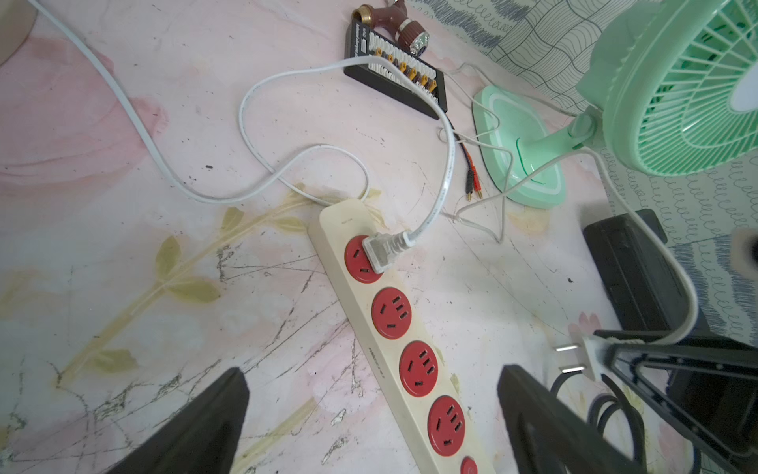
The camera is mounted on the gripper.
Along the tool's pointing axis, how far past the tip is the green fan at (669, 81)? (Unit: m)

0.201 metres

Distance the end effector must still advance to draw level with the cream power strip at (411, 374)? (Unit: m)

0.072 metres

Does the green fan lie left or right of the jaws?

Right

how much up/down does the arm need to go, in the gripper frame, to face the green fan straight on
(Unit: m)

0.092 metres up

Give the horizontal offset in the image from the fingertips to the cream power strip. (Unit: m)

0.029 metres right

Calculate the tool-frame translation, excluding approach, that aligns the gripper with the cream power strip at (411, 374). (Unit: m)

0.029 metres right and 0.095 metres down

